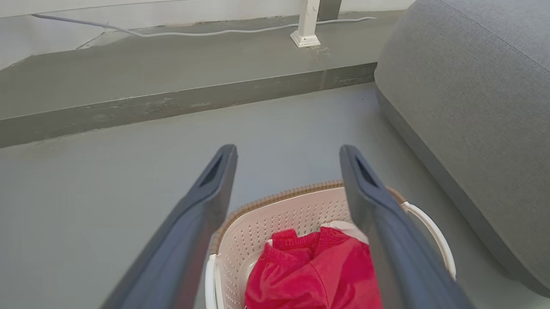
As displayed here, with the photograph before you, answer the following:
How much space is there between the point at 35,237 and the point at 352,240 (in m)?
0.542

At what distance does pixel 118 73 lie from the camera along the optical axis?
2.006 feet

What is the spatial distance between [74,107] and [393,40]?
680mm

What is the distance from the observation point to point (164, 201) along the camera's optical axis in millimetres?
508

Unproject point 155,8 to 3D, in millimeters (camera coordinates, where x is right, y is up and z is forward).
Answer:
(-359, 436, 743)

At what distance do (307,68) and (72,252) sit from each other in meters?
0.629

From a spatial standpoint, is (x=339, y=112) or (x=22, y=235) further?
(x=339, y=112)

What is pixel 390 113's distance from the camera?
0.579m

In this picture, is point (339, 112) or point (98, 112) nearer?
point (98, 112)

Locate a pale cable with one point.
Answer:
[179,34]

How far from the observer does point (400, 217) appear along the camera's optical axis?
70 mm

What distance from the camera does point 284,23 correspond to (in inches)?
32.23

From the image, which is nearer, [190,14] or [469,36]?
[469,36]

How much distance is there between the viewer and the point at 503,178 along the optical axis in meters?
0.362

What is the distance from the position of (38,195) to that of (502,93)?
80.8cm

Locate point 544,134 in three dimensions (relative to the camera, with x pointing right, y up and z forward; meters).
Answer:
(0.340, 0.024, 0.306)

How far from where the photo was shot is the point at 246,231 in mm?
385

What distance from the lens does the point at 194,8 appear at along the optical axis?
0.780 meters
